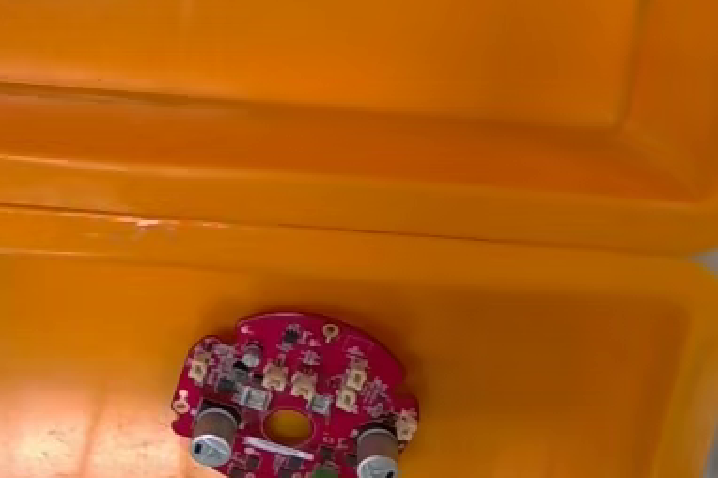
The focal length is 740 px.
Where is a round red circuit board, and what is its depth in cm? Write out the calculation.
Position in the image: (329, 381)
Edge pixels: (180, 385), (415, 424)
Size in the image = √((415 - 180)² + (424 - 385)²) = 238 px
Actual size ≈ 9.1 cm
Depth = focal length · actual size / size in the image = 740 · 9.1 / 238 = 28.3 cm
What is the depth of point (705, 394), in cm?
21.9
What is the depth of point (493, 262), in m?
0.206
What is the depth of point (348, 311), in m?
0.280
